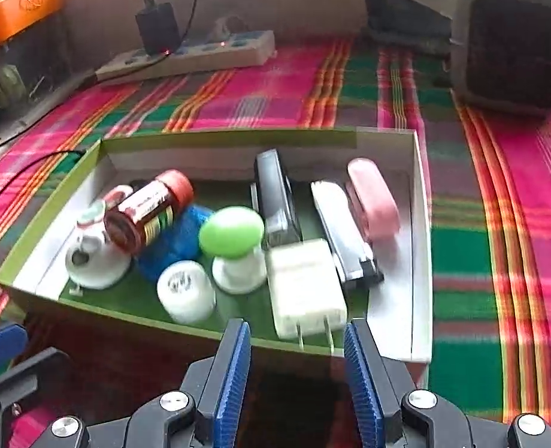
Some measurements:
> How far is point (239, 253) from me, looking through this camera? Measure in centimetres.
The camera is 17.3 cm from point (239, 253).
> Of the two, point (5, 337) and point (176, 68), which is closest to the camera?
The closer one is point (5, 337).
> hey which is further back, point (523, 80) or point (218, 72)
Point (218, 72) is farther.
